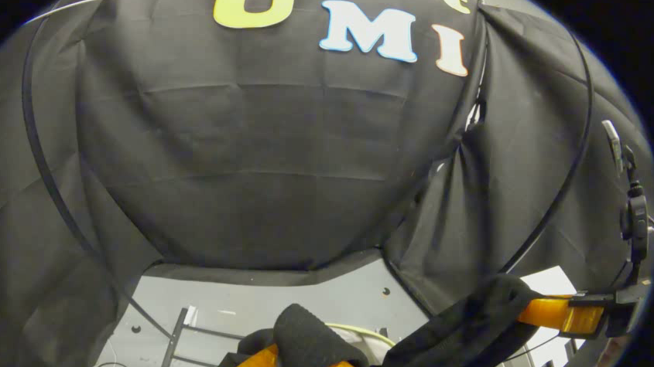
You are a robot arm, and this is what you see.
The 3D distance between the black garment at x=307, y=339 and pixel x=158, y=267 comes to 46.6 inches.
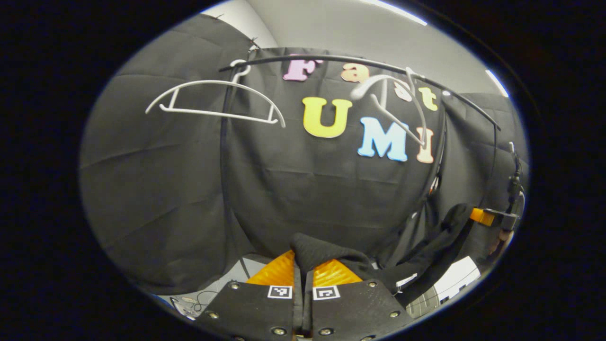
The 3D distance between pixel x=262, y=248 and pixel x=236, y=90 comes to 58.1 inches.
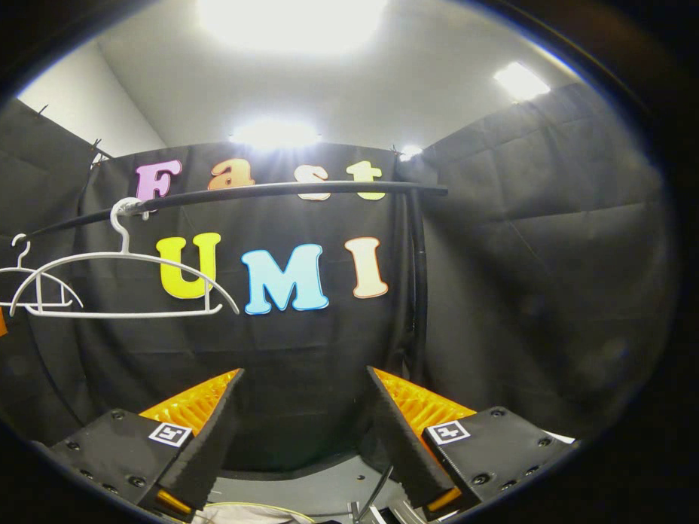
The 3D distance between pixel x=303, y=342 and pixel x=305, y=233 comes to 20.4 inches.
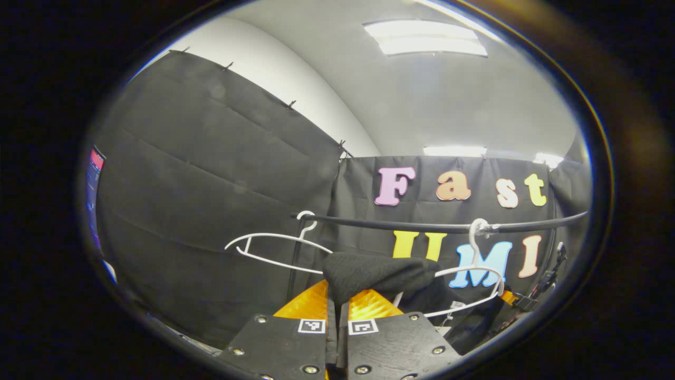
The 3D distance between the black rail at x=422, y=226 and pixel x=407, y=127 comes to 114.7 inches.
